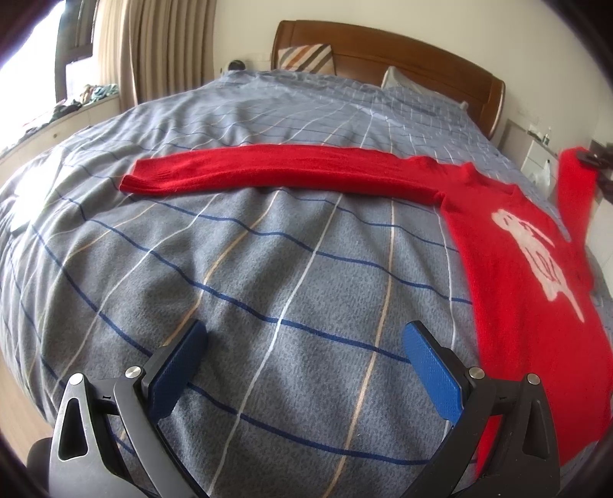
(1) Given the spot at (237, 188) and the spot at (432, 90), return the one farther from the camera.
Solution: The spot at (432, 90)
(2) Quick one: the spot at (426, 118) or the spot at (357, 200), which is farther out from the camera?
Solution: The spot at (426, 118)
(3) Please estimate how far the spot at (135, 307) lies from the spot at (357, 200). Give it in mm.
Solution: Approx. 173 millimetres
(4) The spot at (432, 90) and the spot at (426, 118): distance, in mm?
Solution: Approx. 679 millimetres
